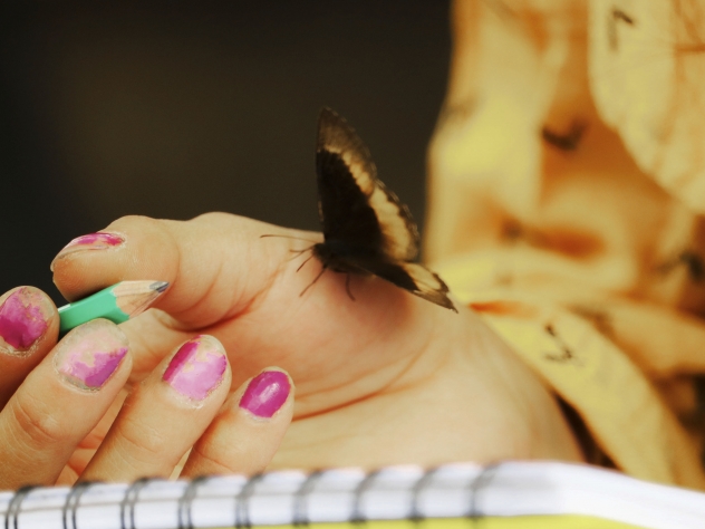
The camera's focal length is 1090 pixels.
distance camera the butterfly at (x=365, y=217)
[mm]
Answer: About 248 mm from the camera.
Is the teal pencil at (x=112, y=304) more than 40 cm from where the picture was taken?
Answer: No.
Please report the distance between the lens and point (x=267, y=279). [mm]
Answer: That's 270 mm.
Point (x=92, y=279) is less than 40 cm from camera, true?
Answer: Yes.
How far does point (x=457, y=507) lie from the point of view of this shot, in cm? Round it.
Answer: 16 cm from the camera.
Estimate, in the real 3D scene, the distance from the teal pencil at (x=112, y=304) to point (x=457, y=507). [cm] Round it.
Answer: Approximately 10 cm.
